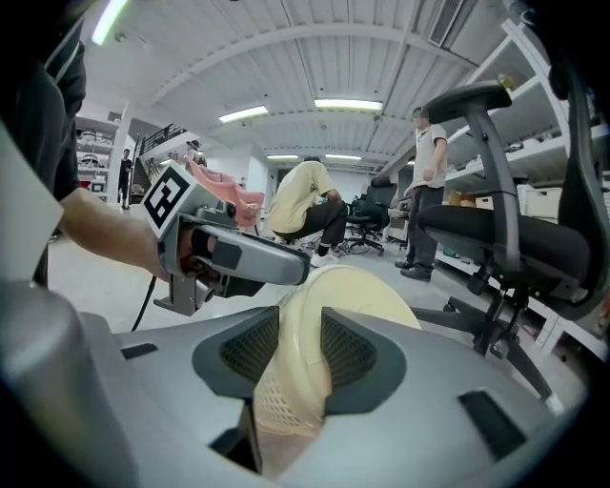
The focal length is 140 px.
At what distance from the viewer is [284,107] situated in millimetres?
2657

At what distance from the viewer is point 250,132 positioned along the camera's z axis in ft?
12.696

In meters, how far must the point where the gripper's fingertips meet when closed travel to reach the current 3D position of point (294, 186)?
0.980

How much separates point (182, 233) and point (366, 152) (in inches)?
229.79

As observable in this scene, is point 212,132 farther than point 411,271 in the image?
Yes

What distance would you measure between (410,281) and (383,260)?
562mm

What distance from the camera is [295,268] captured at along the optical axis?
4.30 inches

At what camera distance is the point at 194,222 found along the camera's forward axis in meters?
0.113

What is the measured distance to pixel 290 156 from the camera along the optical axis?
4.744m

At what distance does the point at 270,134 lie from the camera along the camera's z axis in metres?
4.041

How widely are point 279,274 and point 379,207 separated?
6.052 feet

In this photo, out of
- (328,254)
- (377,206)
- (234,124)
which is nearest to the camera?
(328,254)

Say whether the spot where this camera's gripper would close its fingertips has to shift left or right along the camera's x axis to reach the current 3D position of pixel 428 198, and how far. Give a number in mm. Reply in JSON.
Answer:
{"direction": "right", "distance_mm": 995}

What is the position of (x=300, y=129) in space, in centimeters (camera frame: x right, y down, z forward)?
(-4.8, -322.0, 364.1)

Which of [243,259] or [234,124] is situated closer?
[243,259]

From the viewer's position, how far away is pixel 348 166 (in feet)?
17.690

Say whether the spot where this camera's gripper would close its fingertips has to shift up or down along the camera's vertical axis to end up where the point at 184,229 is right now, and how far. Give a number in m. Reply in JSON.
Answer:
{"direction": "up", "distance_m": 0.062}

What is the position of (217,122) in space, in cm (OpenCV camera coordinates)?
(-242.7, -333.5, 310.4)

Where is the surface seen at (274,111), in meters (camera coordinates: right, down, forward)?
(-0.668, -3.115, 2.803)

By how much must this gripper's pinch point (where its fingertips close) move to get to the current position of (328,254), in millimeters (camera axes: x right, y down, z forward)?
(229, 88, 1105)

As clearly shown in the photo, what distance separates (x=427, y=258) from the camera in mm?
933

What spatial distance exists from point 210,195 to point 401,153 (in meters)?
5.067

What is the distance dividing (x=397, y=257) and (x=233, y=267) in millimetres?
2081

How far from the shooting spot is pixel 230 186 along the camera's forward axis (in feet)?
3.565

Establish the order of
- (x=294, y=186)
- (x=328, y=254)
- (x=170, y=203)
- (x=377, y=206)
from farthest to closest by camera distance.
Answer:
(x=377, y=206), (x=328, y=254), (x=294, y=186), (x=170, y=203)

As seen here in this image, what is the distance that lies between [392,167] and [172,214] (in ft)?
19.041

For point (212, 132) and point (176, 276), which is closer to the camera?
point (176, 276)
